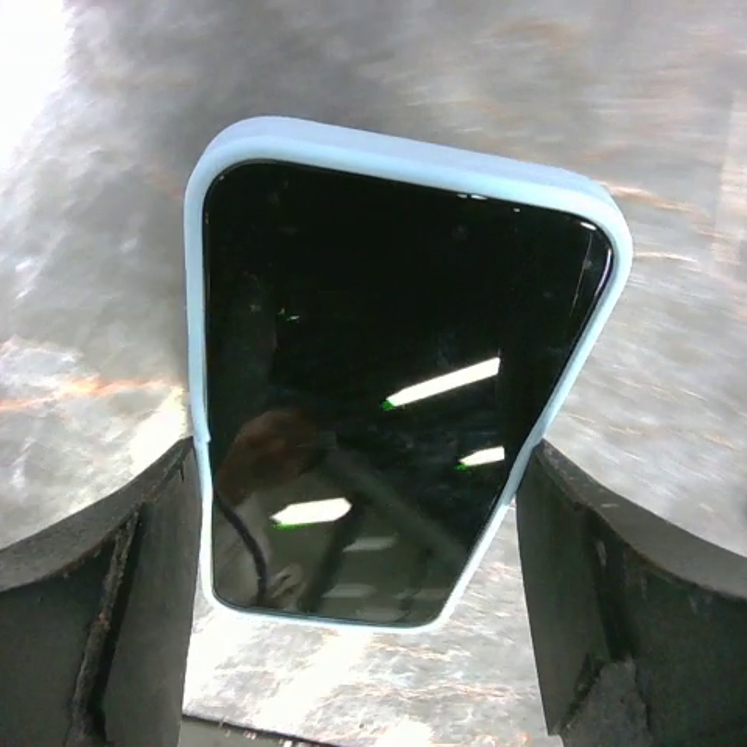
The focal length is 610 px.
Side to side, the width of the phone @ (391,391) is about 7.6 centimetres.
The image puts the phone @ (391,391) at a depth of 12.5 centimetres.
